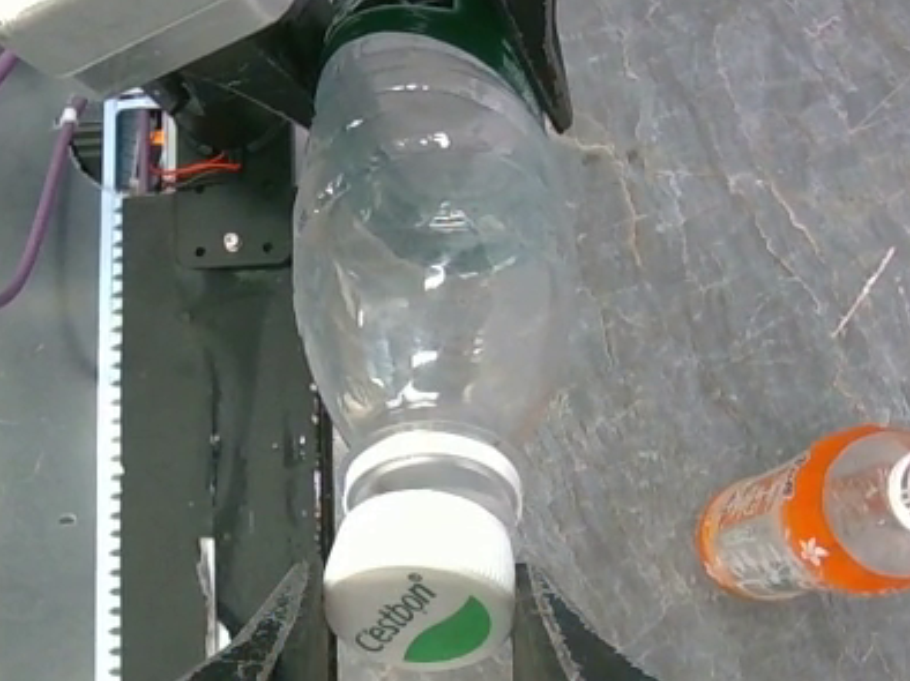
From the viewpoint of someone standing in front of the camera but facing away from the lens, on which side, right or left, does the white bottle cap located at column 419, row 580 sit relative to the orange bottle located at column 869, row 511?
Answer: left
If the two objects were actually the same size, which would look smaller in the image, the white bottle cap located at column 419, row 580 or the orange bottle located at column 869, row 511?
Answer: the orange bottle
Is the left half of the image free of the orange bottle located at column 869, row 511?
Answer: yes
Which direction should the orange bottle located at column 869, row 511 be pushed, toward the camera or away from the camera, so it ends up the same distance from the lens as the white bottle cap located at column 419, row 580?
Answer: toward the camera
